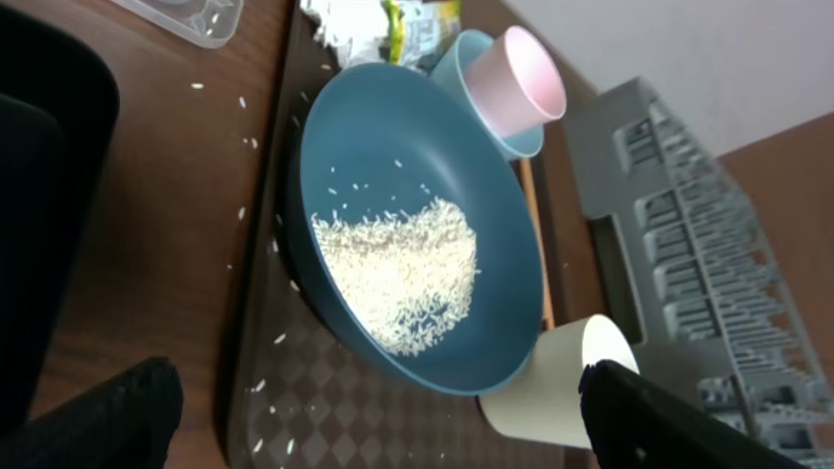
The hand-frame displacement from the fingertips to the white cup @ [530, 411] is 9.1cm right, 15.2cm down and 12.8cm forward.
